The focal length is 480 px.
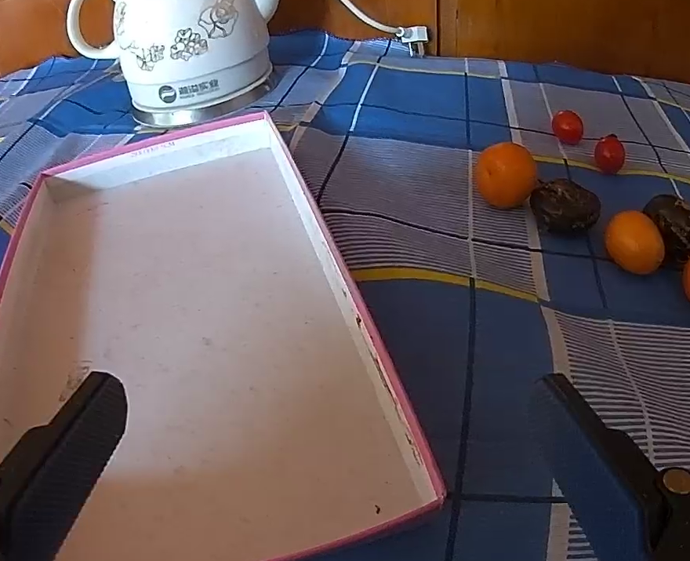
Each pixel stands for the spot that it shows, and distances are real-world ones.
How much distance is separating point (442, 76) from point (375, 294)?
1.026ft

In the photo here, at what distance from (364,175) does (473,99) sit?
16.9 cm

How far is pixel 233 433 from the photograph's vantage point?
0.19 meters

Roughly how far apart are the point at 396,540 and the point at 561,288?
0.534 feet

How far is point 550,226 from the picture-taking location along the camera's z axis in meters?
0.28

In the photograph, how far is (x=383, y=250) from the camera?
0.888ft

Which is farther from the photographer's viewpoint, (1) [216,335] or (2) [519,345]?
(1) [216,335]

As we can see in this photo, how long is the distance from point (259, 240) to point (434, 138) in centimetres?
17.2

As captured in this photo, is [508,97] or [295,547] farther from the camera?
[508,97]

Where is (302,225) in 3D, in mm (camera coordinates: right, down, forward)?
(-26, -33, 290)

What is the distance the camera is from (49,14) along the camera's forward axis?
55.9 cm

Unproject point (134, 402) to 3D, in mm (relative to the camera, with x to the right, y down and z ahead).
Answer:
(-97, 59, 206)

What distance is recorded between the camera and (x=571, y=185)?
0.28m

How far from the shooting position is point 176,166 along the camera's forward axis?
347 millimetres

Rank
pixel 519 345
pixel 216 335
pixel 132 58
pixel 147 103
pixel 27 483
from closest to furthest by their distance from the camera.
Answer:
pixel 27 483 → pixel 519 345 → pixel 216 335 → pixel 132 58 → pixel 147 103

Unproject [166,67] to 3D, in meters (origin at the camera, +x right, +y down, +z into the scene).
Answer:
(-0.157, -0.185, 0.373)

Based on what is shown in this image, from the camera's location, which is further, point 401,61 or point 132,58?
point 401,61

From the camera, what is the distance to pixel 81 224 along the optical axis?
1.005ft

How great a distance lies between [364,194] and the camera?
31.1cm

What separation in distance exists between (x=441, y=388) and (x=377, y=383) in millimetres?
30

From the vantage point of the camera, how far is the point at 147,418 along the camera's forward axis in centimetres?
20.0

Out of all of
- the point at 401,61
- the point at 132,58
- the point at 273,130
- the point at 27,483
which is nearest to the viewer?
the point at 27,483

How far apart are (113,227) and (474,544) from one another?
285 millimetres
